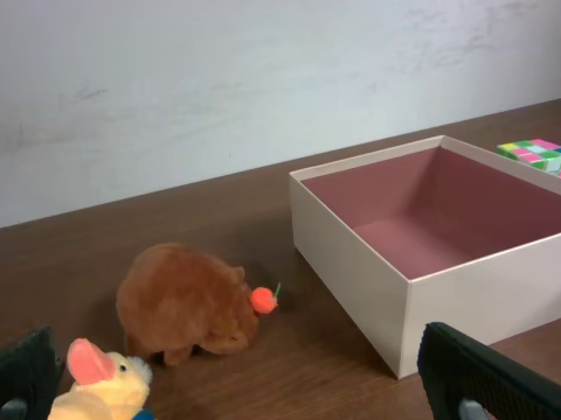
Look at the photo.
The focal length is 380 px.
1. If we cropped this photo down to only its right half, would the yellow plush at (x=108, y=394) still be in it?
no
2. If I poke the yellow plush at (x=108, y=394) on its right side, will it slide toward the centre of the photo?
no
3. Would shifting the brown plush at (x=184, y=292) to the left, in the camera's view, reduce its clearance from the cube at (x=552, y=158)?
no
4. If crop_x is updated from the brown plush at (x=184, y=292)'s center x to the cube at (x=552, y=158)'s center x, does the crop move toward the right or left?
right
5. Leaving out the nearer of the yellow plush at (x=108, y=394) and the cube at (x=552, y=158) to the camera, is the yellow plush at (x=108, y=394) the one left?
no
